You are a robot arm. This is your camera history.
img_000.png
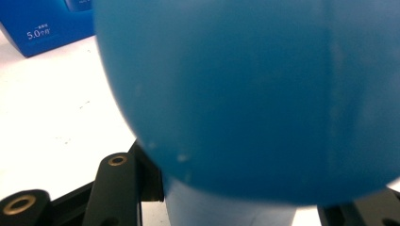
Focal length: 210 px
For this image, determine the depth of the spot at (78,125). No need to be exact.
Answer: 22 cm
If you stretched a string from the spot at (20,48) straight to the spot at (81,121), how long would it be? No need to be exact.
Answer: 21 cm
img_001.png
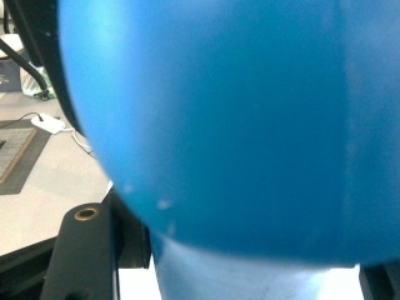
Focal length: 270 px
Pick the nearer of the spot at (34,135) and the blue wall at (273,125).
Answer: The blue wall at (273,125)
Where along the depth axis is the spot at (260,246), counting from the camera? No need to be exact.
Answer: 6 cm
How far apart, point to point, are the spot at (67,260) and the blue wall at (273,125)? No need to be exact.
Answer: 6 cm
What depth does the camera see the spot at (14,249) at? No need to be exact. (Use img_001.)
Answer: 106 cm
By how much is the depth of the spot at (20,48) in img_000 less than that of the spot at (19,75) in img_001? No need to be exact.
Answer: 152 cm
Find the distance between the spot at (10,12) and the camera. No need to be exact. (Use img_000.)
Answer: 29 cm
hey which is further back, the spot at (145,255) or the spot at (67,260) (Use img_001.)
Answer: The spot at (145,255)
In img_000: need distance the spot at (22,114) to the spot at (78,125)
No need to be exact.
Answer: 8 cm
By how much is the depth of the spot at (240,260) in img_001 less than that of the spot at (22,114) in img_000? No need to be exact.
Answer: 18 cm
